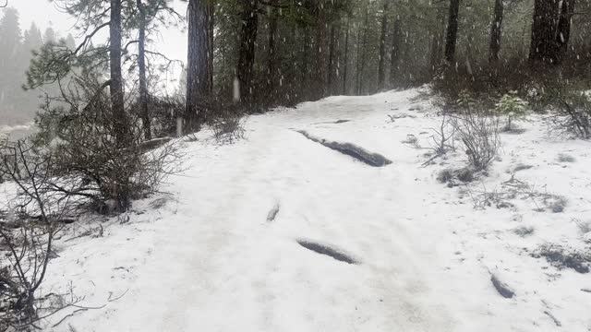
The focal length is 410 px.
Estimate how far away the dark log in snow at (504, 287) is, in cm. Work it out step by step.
Edge pixels: (490, 275), (513, 296)
True size: about 22.1 cm
Size in pixels = sqrt((513 - 490)^2 + (296 - 275)^2) = 31 px
Distance = focal length * true size / size in pixels = 410 * 22.1 / 31 = 292.3 cm
